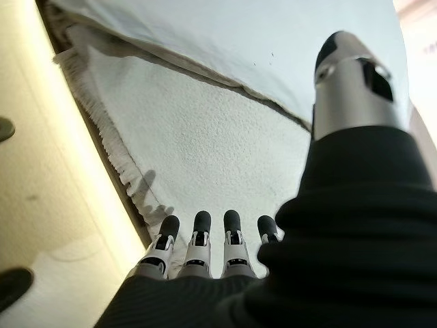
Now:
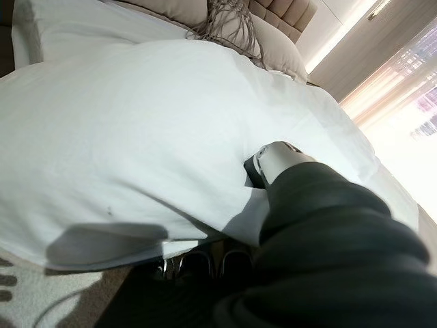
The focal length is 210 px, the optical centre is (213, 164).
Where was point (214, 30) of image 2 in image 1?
out of view
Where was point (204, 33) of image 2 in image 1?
out of view
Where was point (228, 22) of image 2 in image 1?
out of view
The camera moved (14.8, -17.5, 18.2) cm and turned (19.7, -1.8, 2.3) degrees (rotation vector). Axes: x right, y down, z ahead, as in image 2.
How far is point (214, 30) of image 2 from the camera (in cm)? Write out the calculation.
In image 1: out of view, so can't triangulate
Depth ≈ 96.4 cm
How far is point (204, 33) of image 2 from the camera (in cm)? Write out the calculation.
In image 1: out of view, so can't triangulate
Depth ≈ 96.5 cm
